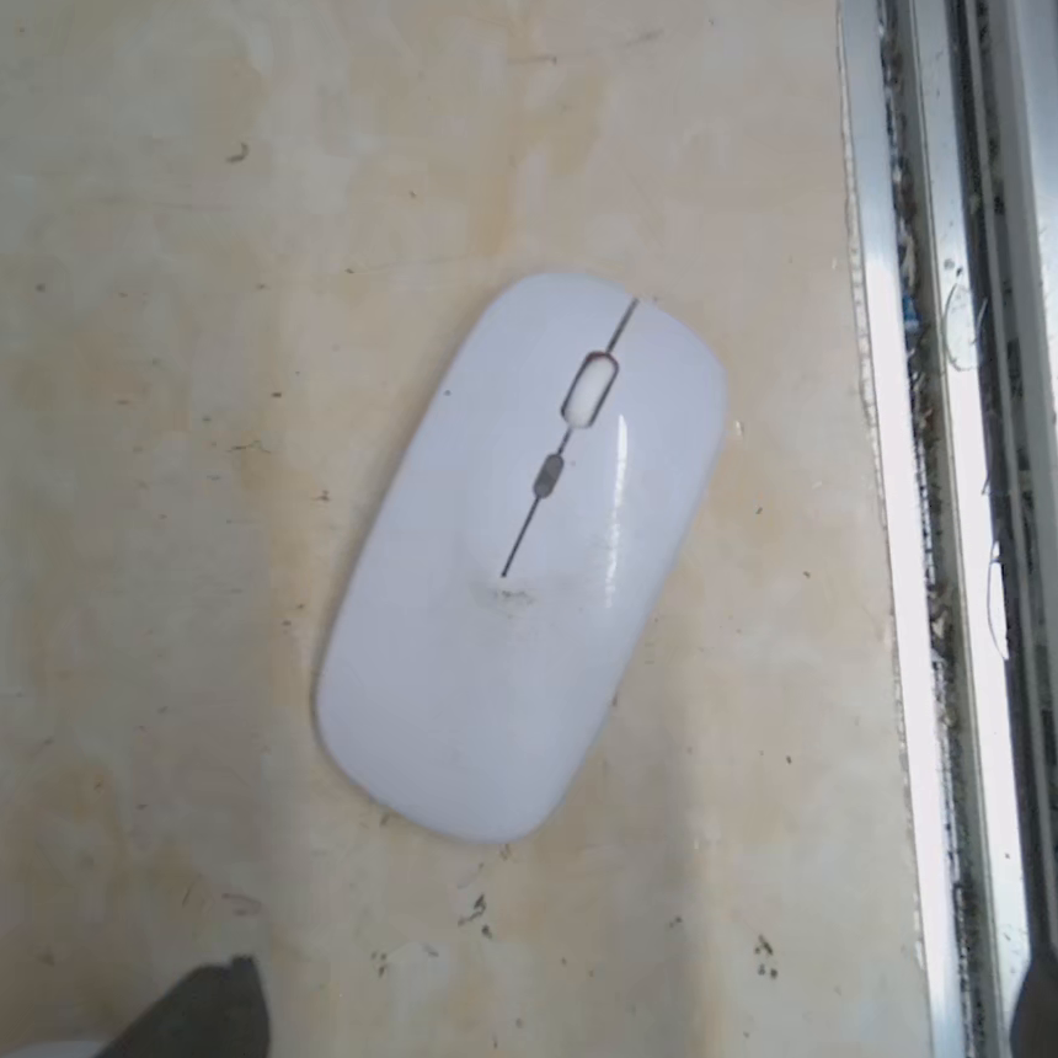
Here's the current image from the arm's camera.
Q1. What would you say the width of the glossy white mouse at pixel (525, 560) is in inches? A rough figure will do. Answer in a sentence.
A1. The estimated width of the glossy white mouse at pixel (525, 560) is 2 inches.

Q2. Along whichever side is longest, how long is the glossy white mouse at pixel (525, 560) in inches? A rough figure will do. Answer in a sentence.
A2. The physical length of the glossy white mouse at pixel (525, 560) comes to roughly 4 inches.

